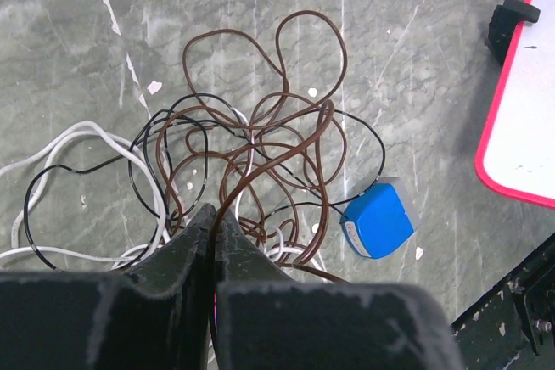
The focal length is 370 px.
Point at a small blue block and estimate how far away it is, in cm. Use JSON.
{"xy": [381, 221], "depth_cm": 25.2}
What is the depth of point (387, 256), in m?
0.28
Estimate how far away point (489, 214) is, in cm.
34.0
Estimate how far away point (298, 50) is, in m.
0.25
